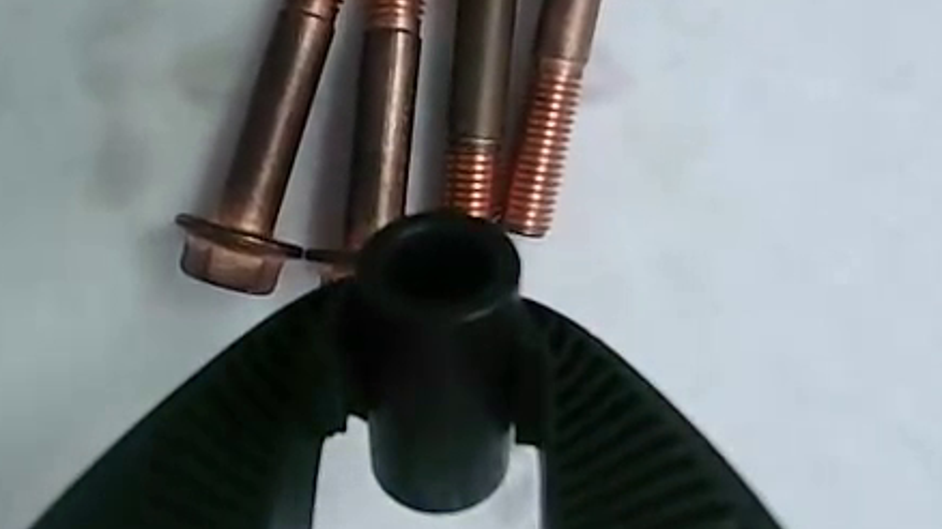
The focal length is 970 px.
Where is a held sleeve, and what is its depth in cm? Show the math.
Position in the image: (439, 362)
Edge pixels: (359, 378), (528, 345)
Span in the image = √((528 - 359)² + (378 - 345)²) = 172 px
Physical span ≈ 2.3 cm
Depth = focal length · physical span / span in the image = 970 · 2.3 / 172 = 13.0 cm
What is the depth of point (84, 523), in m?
0.089
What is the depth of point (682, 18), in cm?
16.7
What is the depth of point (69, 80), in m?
0.164
